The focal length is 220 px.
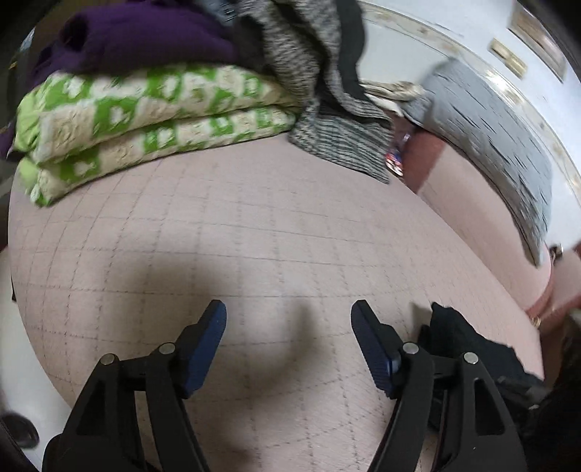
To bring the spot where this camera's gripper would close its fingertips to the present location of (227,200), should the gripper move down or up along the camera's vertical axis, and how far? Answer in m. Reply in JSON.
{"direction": "up", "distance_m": 0.080}

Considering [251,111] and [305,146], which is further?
[305,146]

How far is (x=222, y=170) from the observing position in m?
0.26

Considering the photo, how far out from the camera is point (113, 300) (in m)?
0.12

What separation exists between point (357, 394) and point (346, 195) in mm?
279

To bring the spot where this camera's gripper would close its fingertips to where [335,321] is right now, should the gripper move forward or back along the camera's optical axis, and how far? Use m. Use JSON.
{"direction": "forward", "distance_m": 0.047}

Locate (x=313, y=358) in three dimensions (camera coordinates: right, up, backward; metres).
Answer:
(0.018, -0.084, -0.149)

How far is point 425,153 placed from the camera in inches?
19.88

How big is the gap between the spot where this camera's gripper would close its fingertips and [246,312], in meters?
0.04

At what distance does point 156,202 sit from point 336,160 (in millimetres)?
332

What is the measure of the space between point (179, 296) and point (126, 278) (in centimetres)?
4.5

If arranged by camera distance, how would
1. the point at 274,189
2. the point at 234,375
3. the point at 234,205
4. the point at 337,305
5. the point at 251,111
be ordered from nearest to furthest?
the point at 234,375 → the point at 337,305 → the point at 234,205 → the point at 274,189 → the point at 251,111

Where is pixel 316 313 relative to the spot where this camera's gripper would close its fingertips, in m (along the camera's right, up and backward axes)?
(0.023, -0.022, -0.046)

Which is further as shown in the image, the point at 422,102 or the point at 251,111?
the point at 422,102

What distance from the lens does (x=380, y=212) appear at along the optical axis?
345 mm

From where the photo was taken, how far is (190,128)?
0.769 ft

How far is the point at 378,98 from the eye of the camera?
1.507 feet

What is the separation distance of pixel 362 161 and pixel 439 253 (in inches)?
9.57

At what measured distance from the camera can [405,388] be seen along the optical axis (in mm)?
52

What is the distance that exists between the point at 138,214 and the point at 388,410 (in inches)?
10.95

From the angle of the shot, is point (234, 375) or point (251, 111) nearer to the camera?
point (234, 375)

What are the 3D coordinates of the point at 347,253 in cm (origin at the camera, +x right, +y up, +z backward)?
(6.5, -1.1, -24.3)

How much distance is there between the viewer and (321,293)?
0.634 ft

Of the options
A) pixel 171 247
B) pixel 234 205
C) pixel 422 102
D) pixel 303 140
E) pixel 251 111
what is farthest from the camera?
pixel 422 102

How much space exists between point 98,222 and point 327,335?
22.4 cm

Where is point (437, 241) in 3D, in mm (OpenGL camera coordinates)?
(298, 6, -378)

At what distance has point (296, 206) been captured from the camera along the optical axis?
10.42 inches
